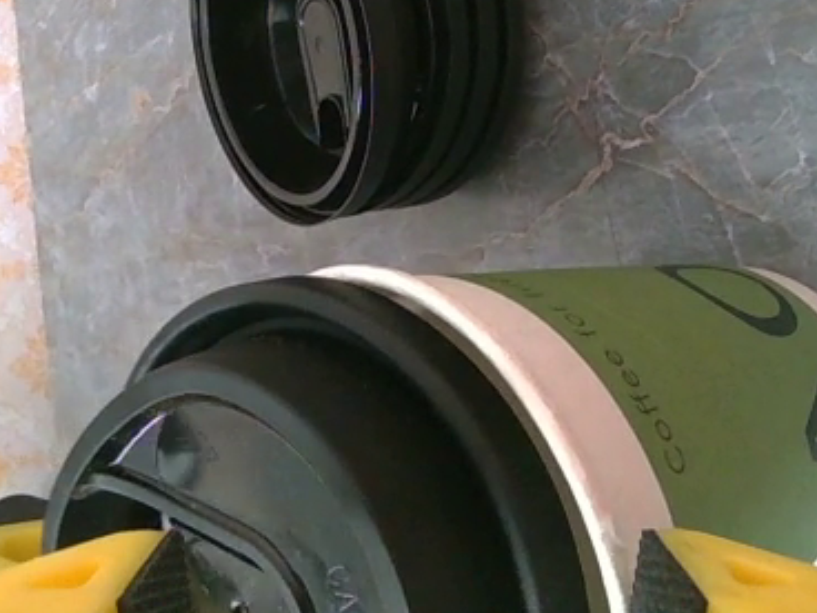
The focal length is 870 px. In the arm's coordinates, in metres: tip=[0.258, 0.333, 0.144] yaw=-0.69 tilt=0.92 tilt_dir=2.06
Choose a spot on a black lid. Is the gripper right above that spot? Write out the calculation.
Black lid: at (354, 560)
Where the gripper would land: (440, 557)
Offset right in the image ≈ -0.009 m
Offset up in the image ≈ -0.002 m
Image right, in the arm's axes = (cos(yaw), sin(yaw)) = (cos(-0.69), sin(-0.69)) = (0.771, -0.637)
Image up, in the arm's axes = (-sin(yaw), cos(yaw)) = (0.637, 0.771)
Move = offset right * image right + offset up * image up = -0.009 * (0.771, -0.637) + (-0.002) * (0.637, 0.771) = (-0.008, 0.004) m
New position = tip + move = (0.258, 0.333) + (-0.008, 0.004) = (0.250, 0.337) m
Distance to move = sqrt((-0.008)^2 + 0.004^2) = 0.009 m
Lined up (within 0.02 m)? 0.009 < 0.02, so yes
